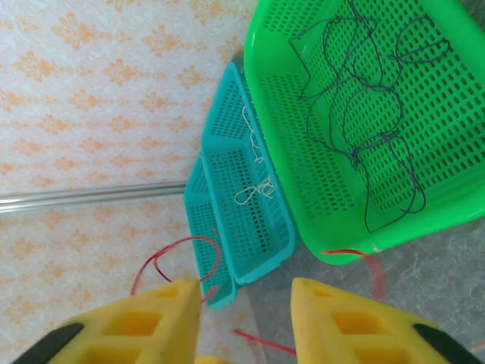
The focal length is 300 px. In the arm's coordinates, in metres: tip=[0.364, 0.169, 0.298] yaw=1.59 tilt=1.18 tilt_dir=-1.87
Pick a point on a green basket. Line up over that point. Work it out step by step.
Green basket: pixel (347, 202)
Going straight down, the gripper lands: right of the picture
Offset right in the picture ≈ -0.224 m
Offset up in the picture ≈ -0.046 m
Picture right, in the arm's axes = (cos(yaw), sin(yaw)) = (cos(1.59), sin(1.59)) = (-0.019, 1.000)
Picture up, in the arm's axes = (-sin(yaw), cos(yaw)) = (-1.000, -0.019)
Move = offset right × picture right + offset up × picture up = -0.224 × (-0.019, 1.000) + (-0.046) × (-1.000, -0.019) = (0.050, -0.223) m
Target = tip + move = (0.364, 0.169) + (0.050, -0.223) = (0.414, -0.054) m
Distance to move = √(0.050² + (-0.223)²) = 0.229 m
Lined up before moving (within 0.02 m)? 0.229 ≥ 0.02, so no
